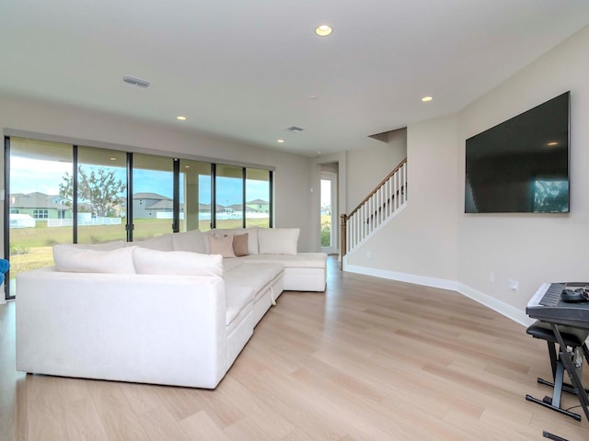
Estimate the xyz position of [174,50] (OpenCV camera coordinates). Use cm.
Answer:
(-109, -154, 277)

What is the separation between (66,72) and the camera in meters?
3.18

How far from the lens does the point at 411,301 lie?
4.11 metres

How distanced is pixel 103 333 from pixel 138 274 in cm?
45

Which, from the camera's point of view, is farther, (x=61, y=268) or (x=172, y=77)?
(x=172, y=77)

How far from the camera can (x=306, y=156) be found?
314 inches

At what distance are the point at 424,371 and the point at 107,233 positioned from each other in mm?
4821

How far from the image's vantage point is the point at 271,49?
8.98 feet

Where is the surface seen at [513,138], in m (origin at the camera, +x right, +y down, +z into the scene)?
(2.37, -0.89, 3.28)

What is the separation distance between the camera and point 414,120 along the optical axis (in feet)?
16.0

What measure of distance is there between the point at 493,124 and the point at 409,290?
2.55 meters

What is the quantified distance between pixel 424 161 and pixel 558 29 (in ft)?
8.39

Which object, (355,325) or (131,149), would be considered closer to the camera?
(355,325)

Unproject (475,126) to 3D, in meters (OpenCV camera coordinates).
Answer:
(2.43, -1.27, 4.08)

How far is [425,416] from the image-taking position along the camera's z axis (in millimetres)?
1791

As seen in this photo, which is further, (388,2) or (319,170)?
(319,170)

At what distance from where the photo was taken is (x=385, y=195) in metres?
5.75

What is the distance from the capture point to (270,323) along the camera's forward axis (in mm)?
3281

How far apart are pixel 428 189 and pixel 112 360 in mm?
4709

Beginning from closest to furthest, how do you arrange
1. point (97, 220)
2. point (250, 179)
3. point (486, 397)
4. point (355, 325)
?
point (486, 397) → point (355, 325) → point (97, 220) → point (250, 179)

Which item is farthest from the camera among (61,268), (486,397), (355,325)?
(355,325)

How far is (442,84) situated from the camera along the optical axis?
3502 millimetres

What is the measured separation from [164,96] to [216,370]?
3.36 meters
